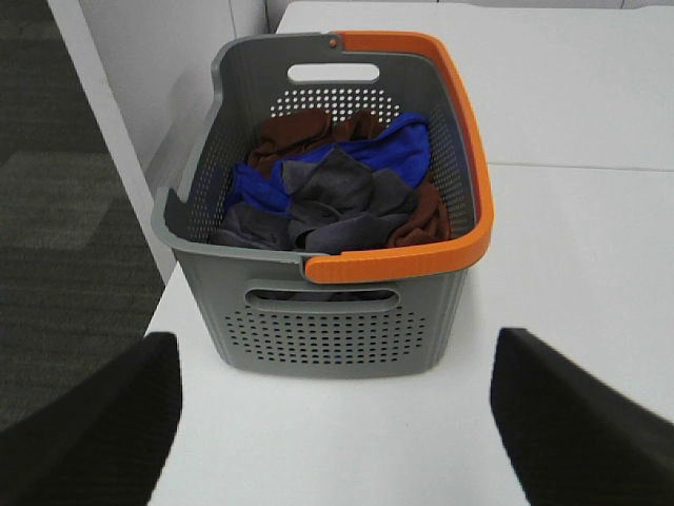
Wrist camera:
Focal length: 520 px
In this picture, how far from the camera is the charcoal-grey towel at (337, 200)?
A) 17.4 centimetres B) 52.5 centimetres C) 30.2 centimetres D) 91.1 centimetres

B

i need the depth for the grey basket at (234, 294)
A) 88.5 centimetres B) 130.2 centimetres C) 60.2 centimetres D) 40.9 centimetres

D

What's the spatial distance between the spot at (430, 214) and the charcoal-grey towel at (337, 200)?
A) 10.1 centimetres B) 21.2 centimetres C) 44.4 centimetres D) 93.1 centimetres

A

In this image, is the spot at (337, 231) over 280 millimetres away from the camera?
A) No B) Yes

B

